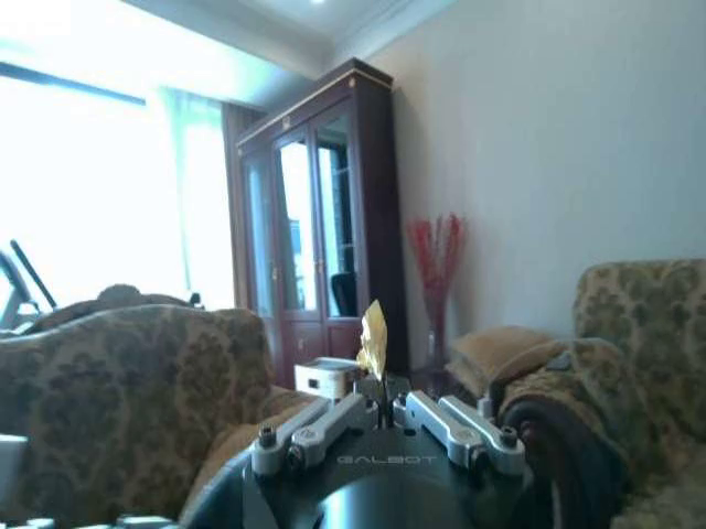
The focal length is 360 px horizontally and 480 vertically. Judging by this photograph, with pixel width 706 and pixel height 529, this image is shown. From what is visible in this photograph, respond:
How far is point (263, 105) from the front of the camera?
3.570m

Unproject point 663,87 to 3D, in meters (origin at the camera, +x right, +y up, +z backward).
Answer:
(1.398, 0.620, -1.626)

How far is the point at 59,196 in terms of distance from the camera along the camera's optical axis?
9.336ft

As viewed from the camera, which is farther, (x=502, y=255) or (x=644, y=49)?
(x=502, y=255)

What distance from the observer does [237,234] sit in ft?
11.570

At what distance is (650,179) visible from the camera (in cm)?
165.8

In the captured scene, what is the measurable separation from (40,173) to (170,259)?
1.051m

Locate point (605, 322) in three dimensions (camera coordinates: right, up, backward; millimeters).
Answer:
(1060, -171, -1519)

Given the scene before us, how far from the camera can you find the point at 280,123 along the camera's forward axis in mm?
2984

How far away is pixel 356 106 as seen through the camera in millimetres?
2388

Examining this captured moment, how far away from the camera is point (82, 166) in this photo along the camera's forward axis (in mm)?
2959

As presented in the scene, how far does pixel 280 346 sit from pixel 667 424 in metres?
2.480

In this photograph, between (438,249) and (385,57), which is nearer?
(438,249)

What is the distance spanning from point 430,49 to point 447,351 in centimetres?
152.4

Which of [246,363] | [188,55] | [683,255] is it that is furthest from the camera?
[188,55]

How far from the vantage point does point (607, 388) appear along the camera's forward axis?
114.7 cm

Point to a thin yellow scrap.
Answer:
(372, 336)

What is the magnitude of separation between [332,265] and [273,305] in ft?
2.496
